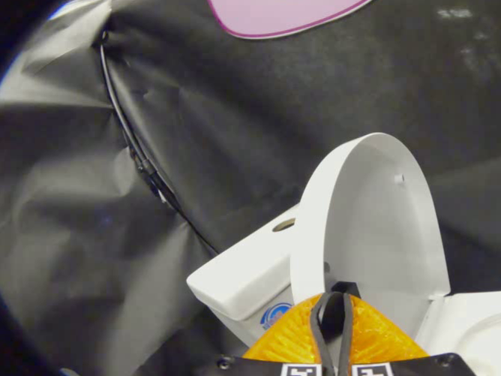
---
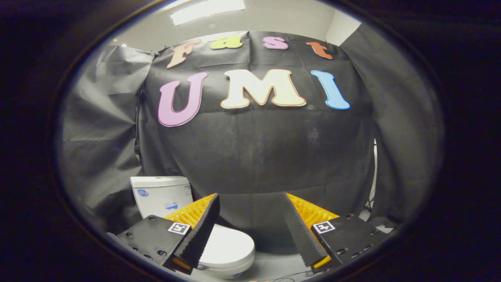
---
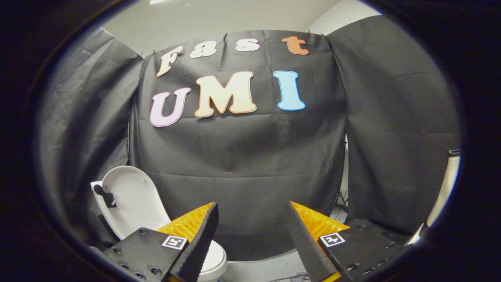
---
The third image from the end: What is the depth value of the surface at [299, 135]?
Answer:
The distance between the lens and the surface at [299, 135] is 40.6cm.
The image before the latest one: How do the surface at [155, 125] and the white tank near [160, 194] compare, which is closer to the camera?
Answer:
When the surface at [155, 125] and the white tank near [160, 194] are compared by distance to the camera, the closer is the white tank near [160, 194].
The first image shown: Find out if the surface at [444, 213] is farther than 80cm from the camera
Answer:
no
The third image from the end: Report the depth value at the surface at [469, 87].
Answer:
As far as I can tell, the surface at [469, 87] is 22.2cm from the camera.
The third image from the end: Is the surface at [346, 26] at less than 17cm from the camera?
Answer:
no
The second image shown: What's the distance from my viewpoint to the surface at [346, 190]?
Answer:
The scene depth at the surface at [346, 190] is 36.9cm.
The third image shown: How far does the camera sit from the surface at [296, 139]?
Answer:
From the lens, the surface at [296, 139] is about 79.4cm away.
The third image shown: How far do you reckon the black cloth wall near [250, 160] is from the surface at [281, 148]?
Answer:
The distance separating the black cloth wall near [250, 160] and the surface at [281, 148] is roughly 18.6cm.
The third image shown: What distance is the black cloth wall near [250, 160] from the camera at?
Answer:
Looking through the camera, the black cloth wall near [250, 160] is about 79.1cm away.
